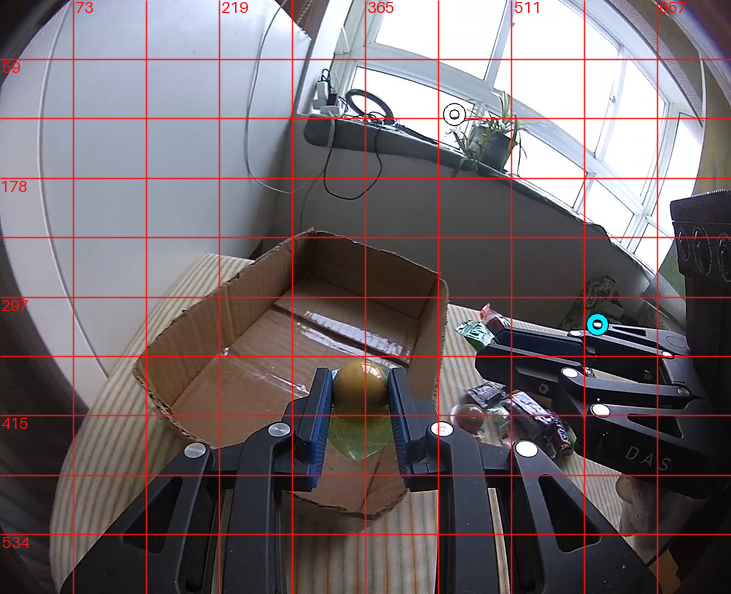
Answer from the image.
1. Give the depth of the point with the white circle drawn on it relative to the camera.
1148 millimetres
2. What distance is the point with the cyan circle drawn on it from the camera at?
127 millimetres
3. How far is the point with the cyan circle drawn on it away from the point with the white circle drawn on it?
1457 millimetres
